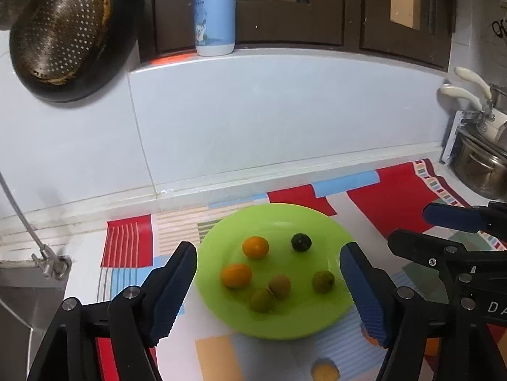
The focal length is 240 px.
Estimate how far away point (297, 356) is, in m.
0.20
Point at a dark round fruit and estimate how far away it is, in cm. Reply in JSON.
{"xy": [302, 242], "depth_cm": 31.0}
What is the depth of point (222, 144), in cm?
36.1
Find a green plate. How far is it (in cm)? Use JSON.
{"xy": [306, 312], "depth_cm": 24.2}
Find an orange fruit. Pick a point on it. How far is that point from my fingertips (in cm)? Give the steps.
Where the fingertips would meet: at (268, 245), depth ≈ 13.1 cm
Orange fruit: at (255, 248), depth ≈ 30.1 cm
Forward = object depth - fingertip depth = 30.1 - 13.1 = 17.0 cm
Right of the fingertips ≈ -1.7 cm
Down from the fingertips ≈ 5.0 cm
Total distance = sqrt(forward^2 + right^2 + down^2) = sqrt(17.0^2 + (-1.7)^2 + 5.0^2) = 17.8 cm
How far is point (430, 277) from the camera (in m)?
0.27
